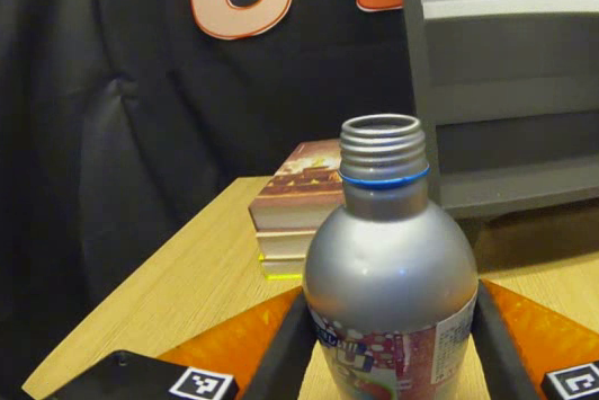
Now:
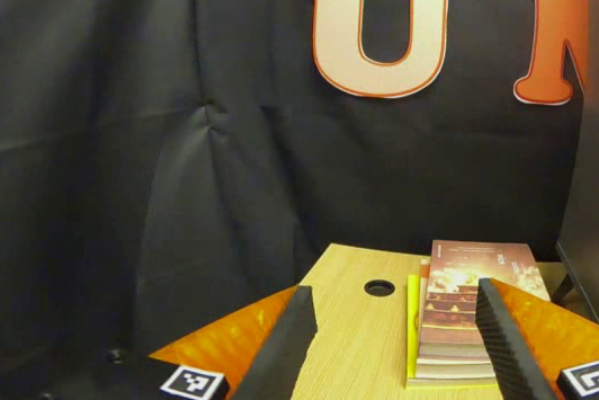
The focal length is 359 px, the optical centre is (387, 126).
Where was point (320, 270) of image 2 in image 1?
[219, 200]
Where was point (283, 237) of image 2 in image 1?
[202, 181]
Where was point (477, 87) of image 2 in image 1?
[327, 8]
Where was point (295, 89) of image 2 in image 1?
[186, 47]
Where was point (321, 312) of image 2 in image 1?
[216, 227]
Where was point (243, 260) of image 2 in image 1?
[169, 208]
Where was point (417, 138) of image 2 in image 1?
[285, 67]
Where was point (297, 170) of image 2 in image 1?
[201, 119]
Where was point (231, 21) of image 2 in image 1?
[127, 4]
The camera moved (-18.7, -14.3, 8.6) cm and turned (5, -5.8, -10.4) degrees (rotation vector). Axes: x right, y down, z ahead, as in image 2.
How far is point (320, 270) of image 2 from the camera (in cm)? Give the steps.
In image 1: (219, 200)
Lens distortion: too large to triangulate
Depth ≈ 66.8 cm
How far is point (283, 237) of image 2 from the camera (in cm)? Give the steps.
In image 1: (202, 181)
Lens distortion: too large to triangulate
Depth ≈ 87.3 cm
